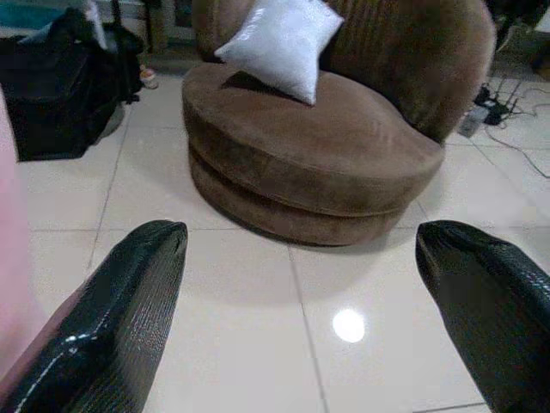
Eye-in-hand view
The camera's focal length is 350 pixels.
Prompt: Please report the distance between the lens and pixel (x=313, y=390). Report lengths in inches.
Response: 29.8 in.

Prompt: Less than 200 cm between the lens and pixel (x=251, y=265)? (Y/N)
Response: Y.

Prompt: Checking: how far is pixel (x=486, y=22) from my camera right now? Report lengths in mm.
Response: 865 mm.

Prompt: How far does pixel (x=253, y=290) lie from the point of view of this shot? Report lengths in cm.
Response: 89.3 cm.

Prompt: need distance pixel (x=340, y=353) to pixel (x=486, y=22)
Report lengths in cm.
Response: 87.9 cm.

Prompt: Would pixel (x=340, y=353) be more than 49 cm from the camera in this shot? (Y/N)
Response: Y.

